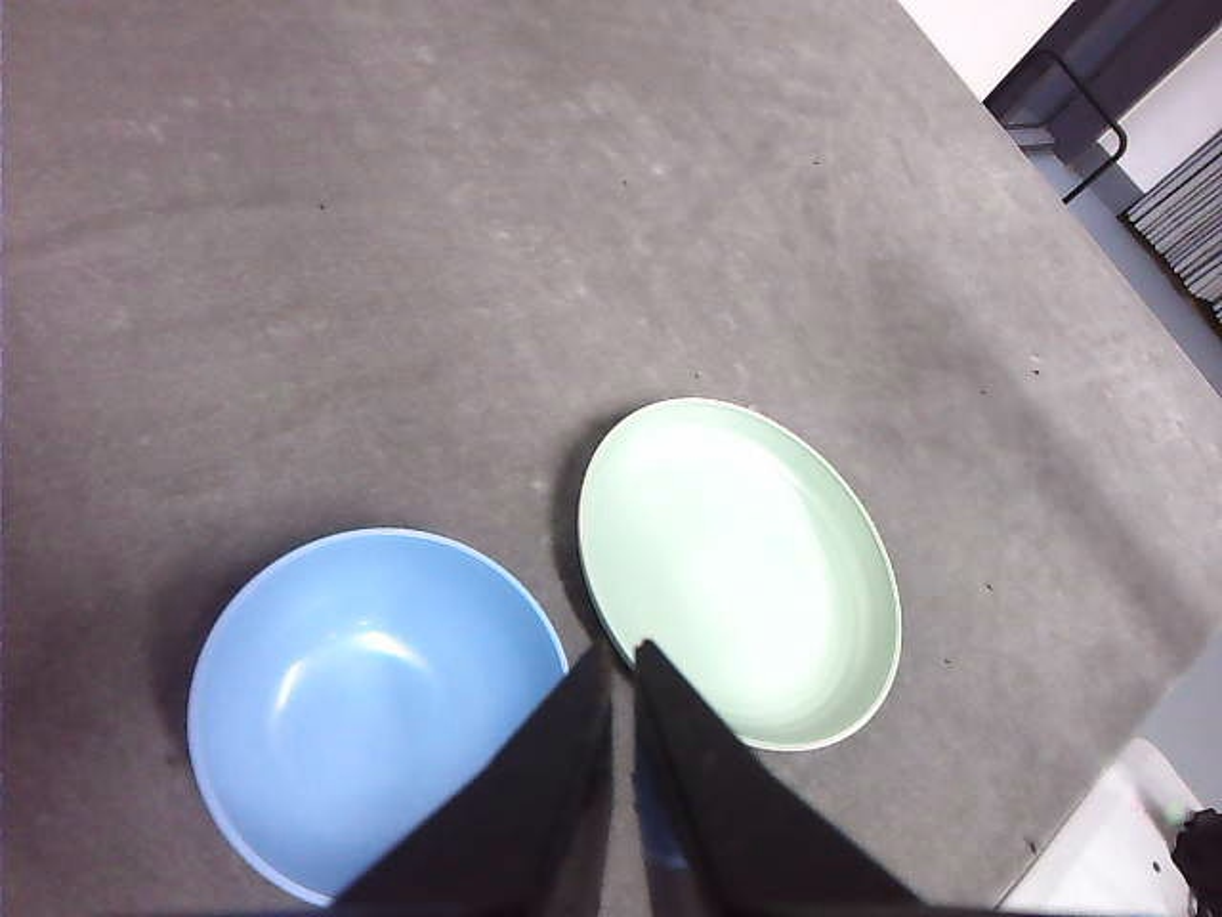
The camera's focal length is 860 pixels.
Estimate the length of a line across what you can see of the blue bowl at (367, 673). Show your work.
Physical span ≈ 13.4 cm
Opposite edges: (210, 811), (493, 563)
Span in pixels = sqrt((493 - 210)^2 + (811 - 563)^2) = 376 px
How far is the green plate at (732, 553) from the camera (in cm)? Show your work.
Physical span ≈ 19.7 cm
Opposite edges: (589, 467), (894, 670)
Span in pixels = sqrt((894 - 589)^2 + (670 - 467)^2) = 366 px
Depth = focal length * physical span / span in pixels = 860 * 19.7 / 366 = 46.3 cm
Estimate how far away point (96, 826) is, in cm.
30.0
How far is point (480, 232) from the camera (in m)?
0.527
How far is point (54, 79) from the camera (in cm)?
44.2
